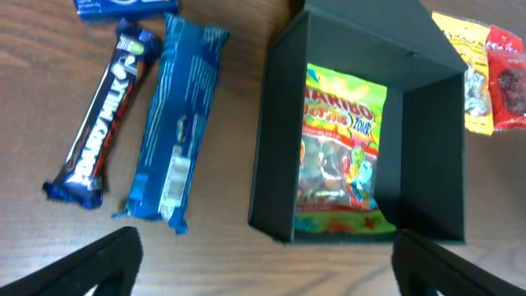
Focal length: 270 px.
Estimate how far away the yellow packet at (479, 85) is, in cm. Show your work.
Actual span ≈ 16.6 cm
Edges: (459, 19), (493, 128)
Apparent span = √((493 − 459)² + (128 − 19)²) = 114 px
Distance from the camera = focal length × actual span ÷ apparent span = 270 × 16.6 ÷ 114 = 39.3 cm
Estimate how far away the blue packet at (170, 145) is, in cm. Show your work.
Actual span ≈ 15.7 cm
Edges: (151, 220), (201, 26)
Apparent span = √((201 − 151)² + (220 − 26)²) = 200 px
Distance from the camera = focal length × actual span ÷ apparent span = 270 × 15.7 ÷ 200 = 21.2 cm
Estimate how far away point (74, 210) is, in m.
0.205
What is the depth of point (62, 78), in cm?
20.9
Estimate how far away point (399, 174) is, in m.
0.334
